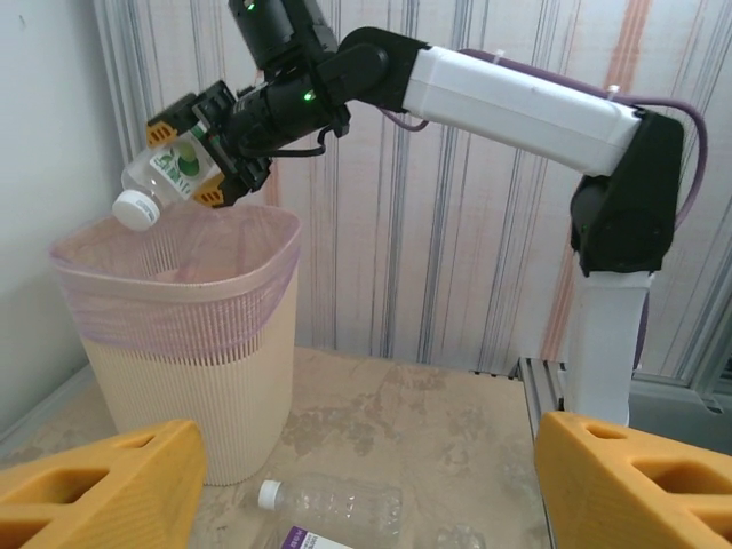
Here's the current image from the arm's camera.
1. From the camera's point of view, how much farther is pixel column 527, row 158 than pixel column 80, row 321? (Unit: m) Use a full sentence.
From the camera, pixel column 527, row 158 is more distant than pixel column 80, row 321 by 0.235m.
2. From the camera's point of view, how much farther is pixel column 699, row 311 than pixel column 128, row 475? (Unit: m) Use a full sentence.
From the camera, pixel column 699, row 311 is more distant than pixel column 128, row 475 by 0.661m.
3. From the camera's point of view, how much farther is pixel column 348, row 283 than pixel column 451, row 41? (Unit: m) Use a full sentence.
From the camera, pixel column 348, row 283 is more distant than pixel column 451, row 41 by 0.196m.
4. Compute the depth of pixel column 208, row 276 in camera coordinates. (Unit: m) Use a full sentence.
Pixel column 208, row 276 sits 0.666m from the camera.
